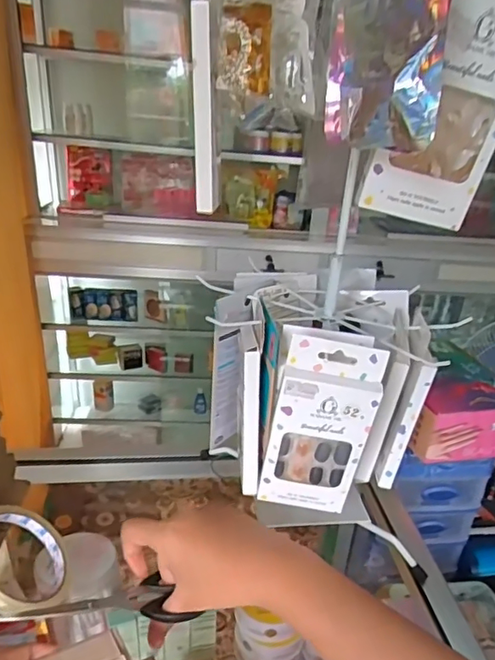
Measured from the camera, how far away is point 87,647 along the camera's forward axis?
332mm

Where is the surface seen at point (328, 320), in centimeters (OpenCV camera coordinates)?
(6.6, -0.5, 44.6)

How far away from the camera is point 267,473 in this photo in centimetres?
40.3

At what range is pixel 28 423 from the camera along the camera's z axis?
5.304ft

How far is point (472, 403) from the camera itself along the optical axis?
603 mm

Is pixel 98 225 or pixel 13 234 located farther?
pixel 98 225

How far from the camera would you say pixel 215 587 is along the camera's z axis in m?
0.360

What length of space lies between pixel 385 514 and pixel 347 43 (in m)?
0.421

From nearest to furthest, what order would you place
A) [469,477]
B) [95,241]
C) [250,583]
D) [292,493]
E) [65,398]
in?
1. [250,583]
2. [292,493]
3. [469,477]
4. [95,241]
5. [65,398]

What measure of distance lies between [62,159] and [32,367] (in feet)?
2.762

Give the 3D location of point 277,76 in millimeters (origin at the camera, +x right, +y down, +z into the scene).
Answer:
(17, -139, 330)

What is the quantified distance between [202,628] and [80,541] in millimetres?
174

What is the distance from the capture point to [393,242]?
1.956 meters

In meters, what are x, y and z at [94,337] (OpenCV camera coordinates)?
(-0.552, 0.039, 1.997)

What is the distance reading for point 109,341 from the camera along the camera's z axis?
197.6 centimetres

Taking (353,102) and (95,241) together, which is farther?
(95,241)

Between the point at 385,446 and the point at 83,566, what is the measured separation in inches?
14.45

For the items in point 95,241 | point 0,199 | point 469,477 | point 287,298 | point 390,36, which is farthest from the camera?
point 95,241

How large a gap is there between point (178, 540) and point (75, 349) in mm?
1752

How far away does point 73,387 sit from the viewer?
7.533 feet

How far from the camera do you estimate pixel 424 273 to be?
1892 millimetres

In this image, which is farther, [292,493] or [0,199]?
[0,199]

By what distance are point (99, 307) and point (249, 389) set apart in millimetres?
1569
